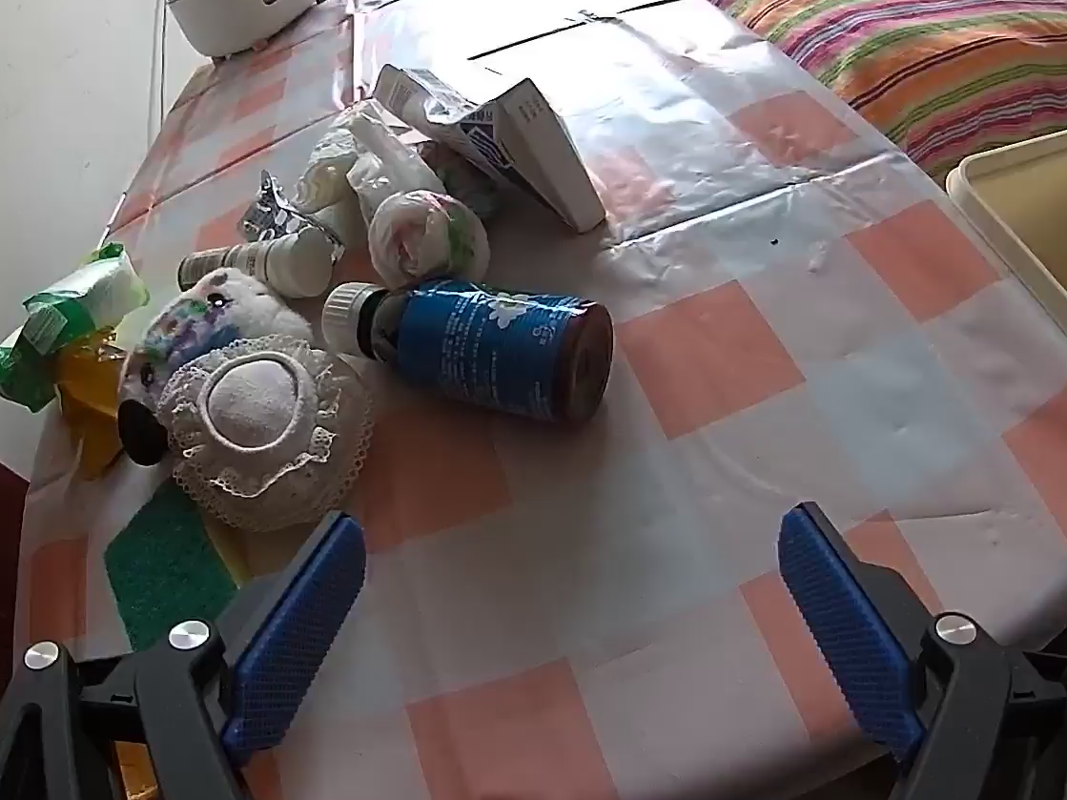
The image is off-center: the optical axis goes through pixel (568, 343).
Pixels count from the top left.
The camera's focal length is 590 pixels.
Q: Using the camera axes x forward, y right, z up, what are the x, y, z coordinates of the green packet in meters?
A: [0.210, -0.250, 0.013]
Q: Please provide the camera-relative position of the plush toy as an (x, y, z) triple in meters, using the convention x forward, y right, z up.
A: [0.192, -0.123, -0.015]
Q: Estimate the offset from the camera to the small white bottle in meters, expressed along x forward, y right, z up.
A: [0.255, -0.147, 0.043]
